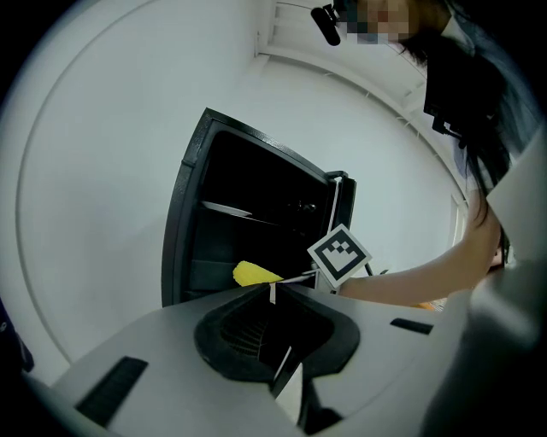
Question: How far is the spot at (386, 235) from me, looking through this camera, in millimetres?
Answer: Depth: 1065 millimetres.

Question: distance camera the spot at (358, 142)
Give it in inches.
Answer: 39 inches from the camera.

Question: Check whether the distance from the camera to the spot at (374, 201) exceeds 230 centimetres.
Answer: No

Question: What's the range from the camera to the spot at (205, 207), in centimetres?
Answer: 33 centimetres or so.

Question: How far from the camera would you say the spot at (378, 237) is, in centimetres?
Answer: That's 105 centimetres.

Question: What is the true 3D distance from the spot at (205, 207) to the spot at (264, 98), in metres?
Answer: Close to 0.93 metres.

